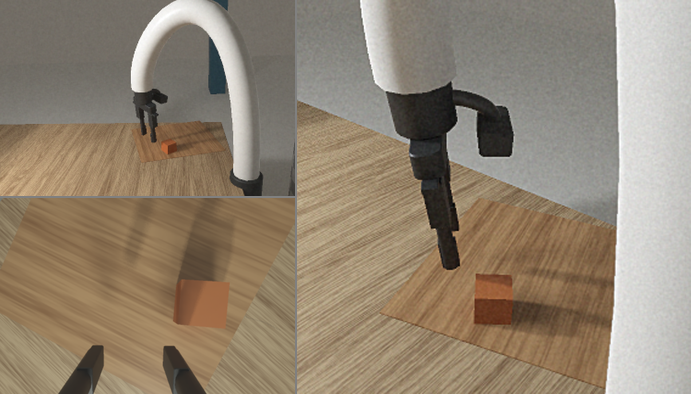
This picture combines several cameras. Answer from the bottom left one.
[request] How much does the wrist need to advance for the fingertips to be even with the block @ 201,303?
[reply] About 0.4 inches, forward only.
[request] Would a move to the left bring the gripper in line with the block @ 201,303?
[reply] Nope
